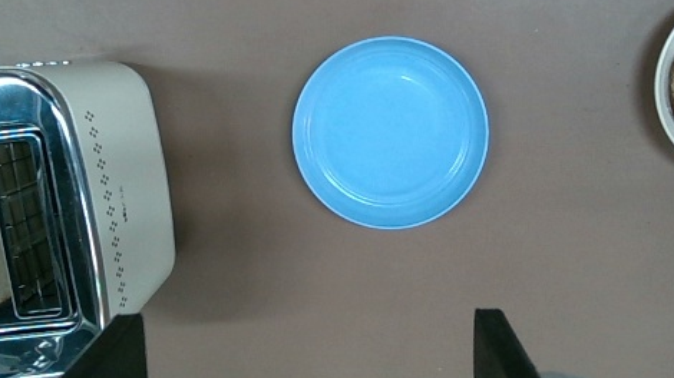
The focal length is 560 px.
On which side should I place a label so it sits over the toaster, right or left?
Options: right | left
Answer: left
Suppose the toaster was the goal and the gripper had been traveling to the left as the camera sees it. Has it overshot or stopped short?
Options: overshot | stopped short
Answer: stopped short
